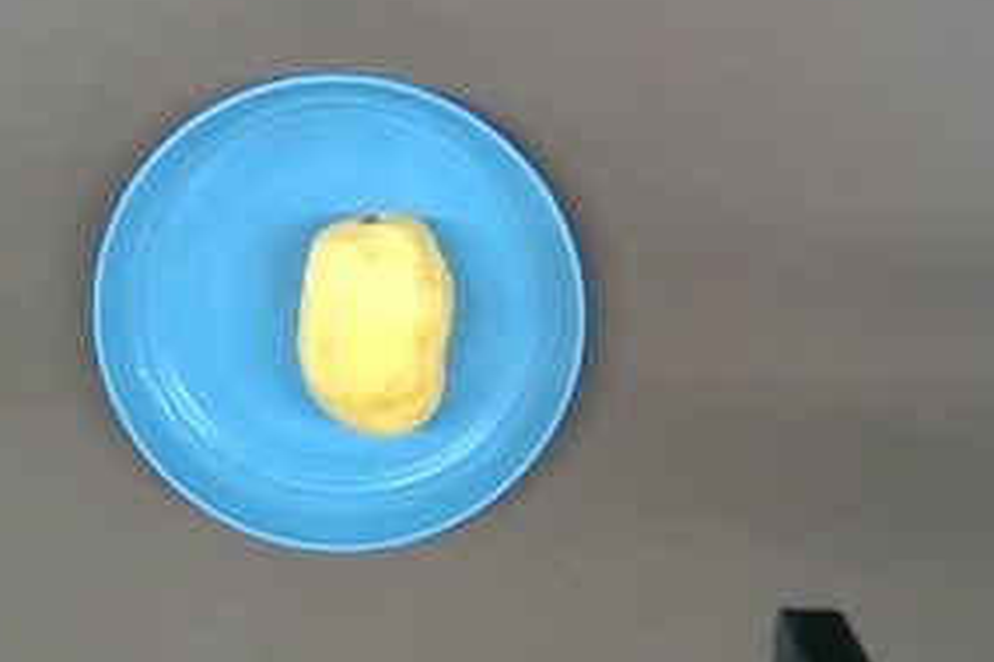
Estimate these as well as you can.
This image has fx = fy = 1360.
the plate measured width = 200mm.
the plate z distance from camera = 560mm.
